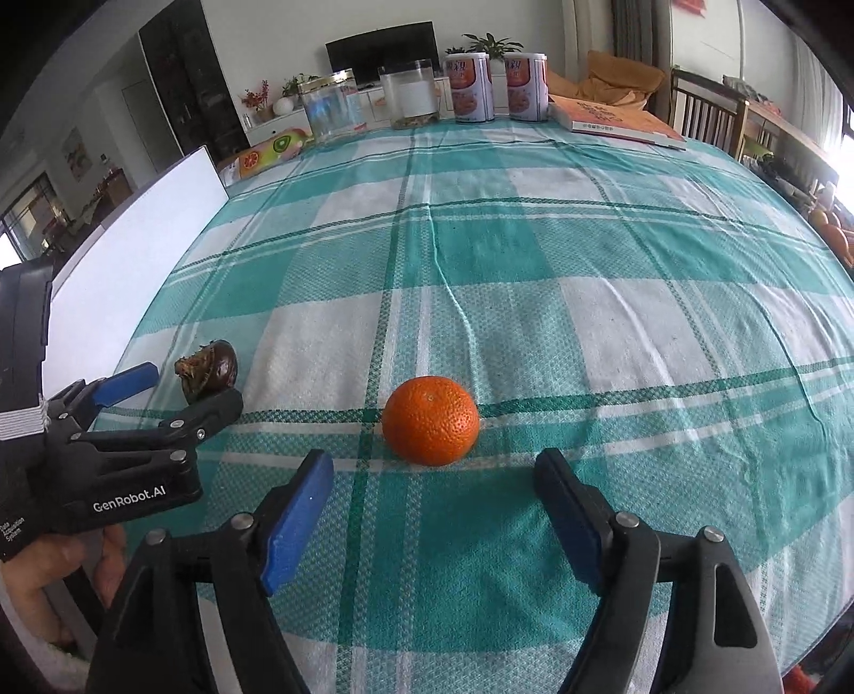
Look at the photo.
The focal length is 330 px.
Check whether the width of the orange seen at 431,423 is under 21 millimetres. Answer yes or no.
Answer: No
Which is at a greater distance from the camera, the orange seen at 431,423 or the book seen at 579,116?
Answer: The book lies farther out.
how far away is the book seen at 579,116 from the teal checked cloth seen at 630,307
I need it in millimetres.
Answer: approx 387 millimetres
